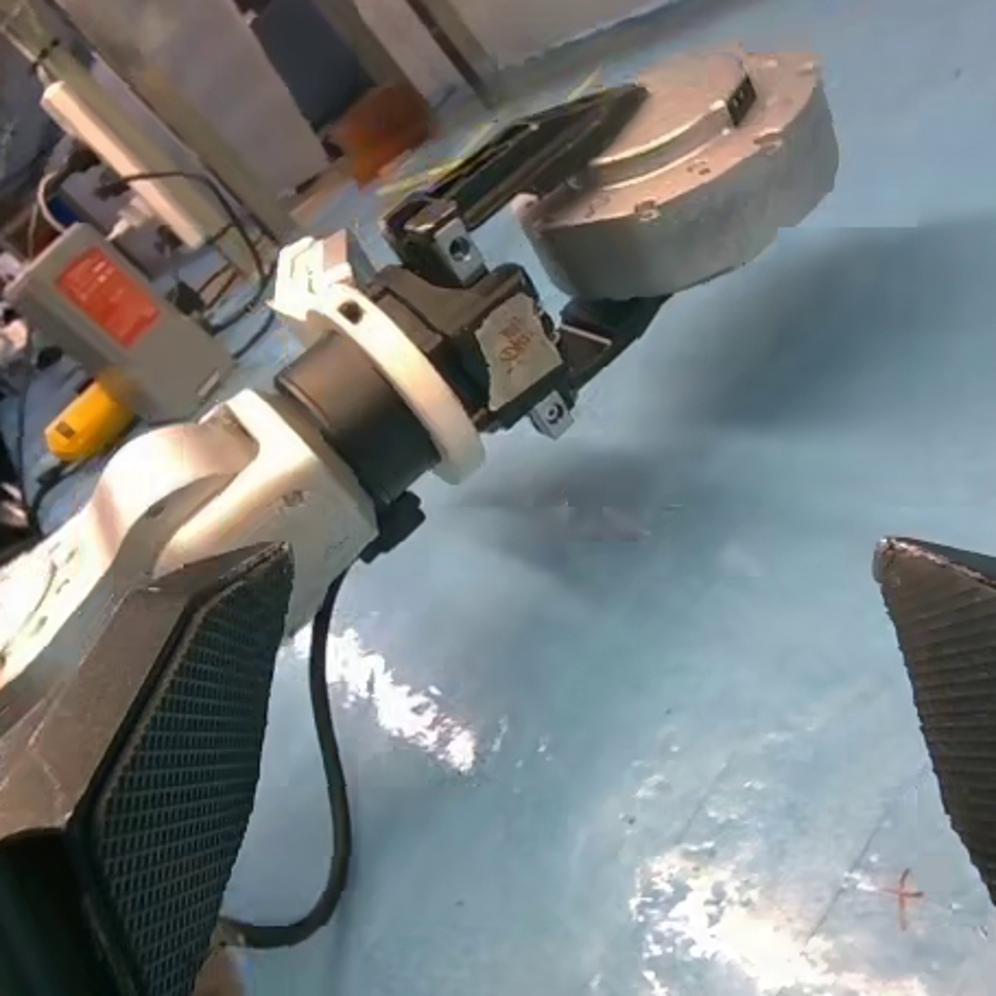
### Please estimate the real-world length of the housing at (684, 156), taking its longest visible dimension. Report lengths in cm. Round it. Number only.
8

